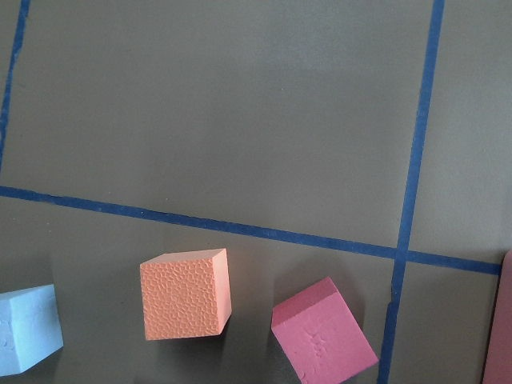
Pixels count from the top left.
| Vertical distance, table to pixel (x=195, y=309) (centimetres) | 6.1 |
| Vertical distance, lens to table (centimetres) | 34.7 |
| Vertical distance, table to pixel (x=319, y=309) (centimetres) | 5.8 |
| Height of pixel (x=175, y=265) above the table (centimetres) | 6.0 |
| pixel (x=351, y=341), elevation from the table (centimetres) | 5.8 |
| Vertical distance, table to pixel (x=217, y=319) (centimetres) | 6.1 |
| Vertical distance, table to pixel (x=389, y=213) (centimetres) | 0.0 |
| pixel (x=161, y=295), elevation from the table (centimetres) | 6.1 |
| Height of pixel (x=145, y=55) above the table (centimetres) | 0.0 |
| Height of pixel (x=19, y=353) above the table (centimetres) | 5.8 |
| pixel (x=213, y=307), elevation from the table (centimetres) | 6.1 |
